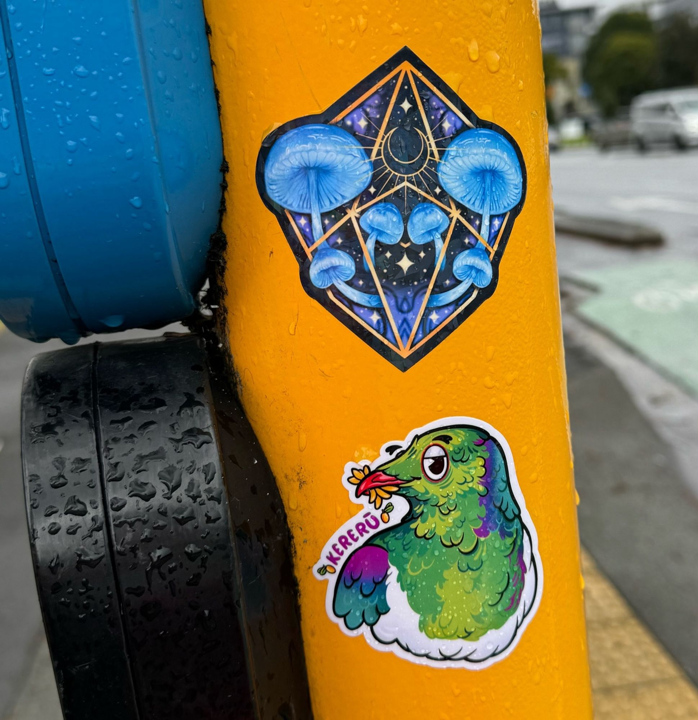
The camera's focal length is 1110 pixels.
### What's the z-distance of the blue mushroom sticker near [396, 206] from the camera? In m, please.
Roughly 0.27 metres

### What distance separates the point at [544, 605] from the camera? In m, please.
Roughly 0.29 metres

### Find the depth of the kererū bird sticker near [437, 548]. In m, please.
Roughly 0.28 metres

### Less than 0.64 metres from the camera: is that where the point at [49, 318] is? (Y/N)
Y

### Quick one: depth of the point at [429, 86]? In m, please.
Roughly 0.26 metres

### Using depth, how far is the kererū bird sticker near [437, 548] from the blue mushroom sticker near [396, 206]? In m, please.
Roughly 0.08 metres

